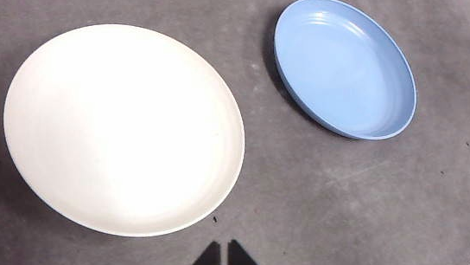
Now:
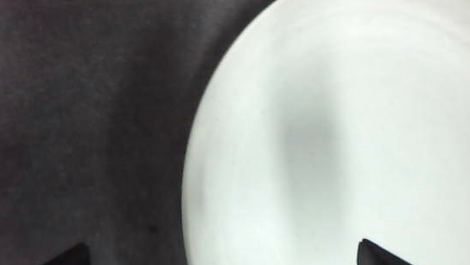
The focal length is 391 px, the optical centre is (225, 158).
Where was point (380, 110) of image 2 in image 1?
[125, 90]
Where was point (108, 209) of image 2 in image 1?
out of view
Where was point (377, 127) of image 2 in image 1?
[125, 98]
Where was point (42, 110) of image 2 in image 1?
out of view
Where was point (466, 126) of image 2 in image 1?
[177, 92]
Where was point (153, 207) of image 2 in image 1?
out of view
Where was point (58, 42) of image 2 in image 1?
out of view
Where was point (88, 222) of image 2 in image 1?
out of view
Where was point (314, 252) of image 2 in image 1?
[99, 161]
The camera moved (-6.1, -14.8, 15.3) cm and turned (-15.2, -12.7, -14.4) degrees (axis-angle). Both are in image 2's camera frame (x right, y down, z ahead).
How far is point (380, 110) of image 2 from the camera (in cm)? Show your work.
In image 1: (125, 90)
Lens distortion: small
With the camera's turn undone = (125, 90) rotated by (15.2, 12.7, 14.4) degrees = (243, -35)
Parallax in y = -35 − 110 = -145 px
Pixels from centre = -35 − 158 = -193 px
Depth = (focal length × move down − pixels from centre × move ahead) ÷ parallax = (391 × (-14.8) − (-193) × 15.3) ÷ (-145) = (-5786.8 − (-2952.9)) ÷ (-145) = -2833.9 ÷ (-145) = 19.5 cm
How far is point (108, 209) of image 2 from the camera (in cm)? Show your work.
In image 1: out of view, so can't triangulate
Estimated depth ≈ 16.9 cm
